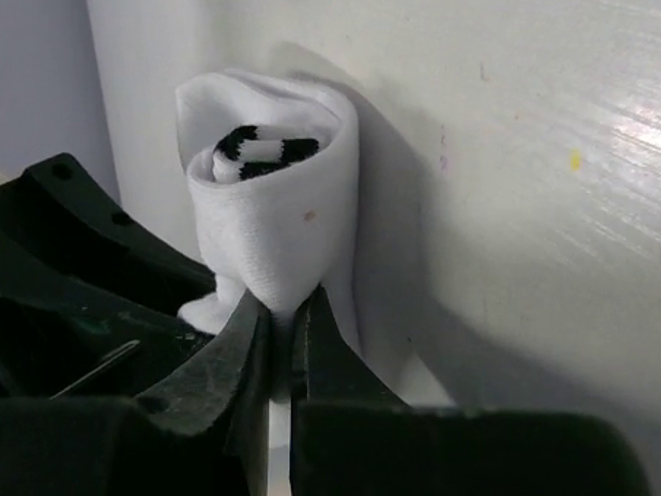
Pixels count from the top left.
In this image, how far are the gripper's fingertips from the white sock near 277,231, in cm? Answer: 2.9cm
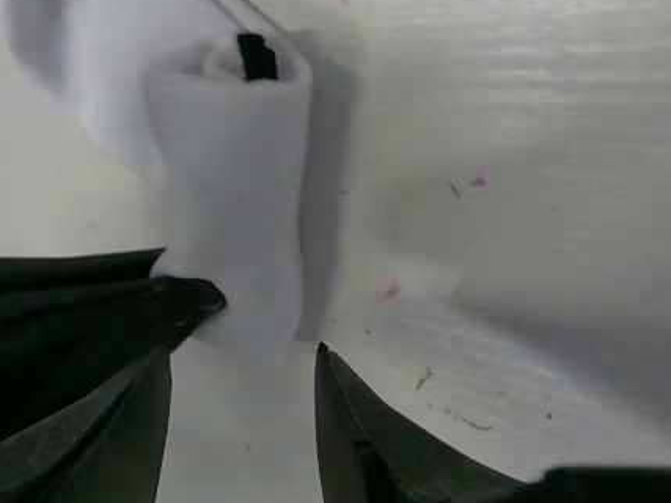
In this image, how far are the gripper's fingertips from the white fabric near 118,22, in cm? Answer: 12.8cm
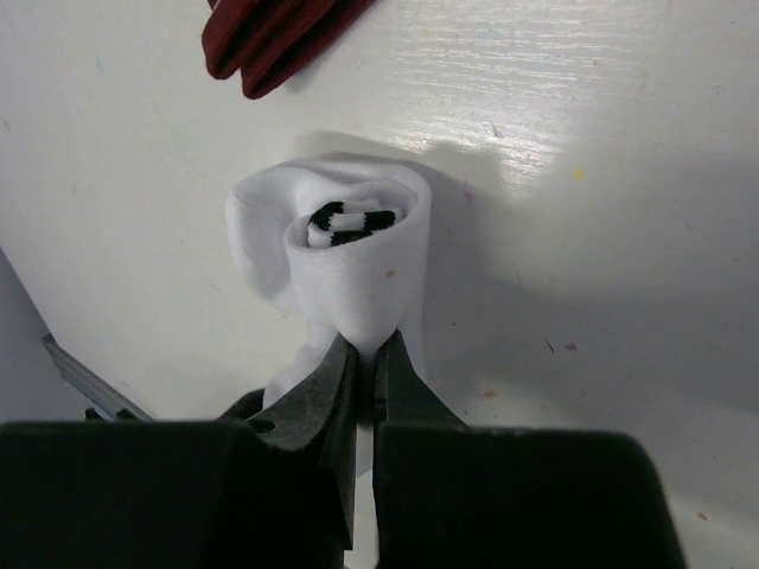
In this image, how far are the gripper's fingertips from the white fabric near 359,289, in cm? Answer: 2.6cm
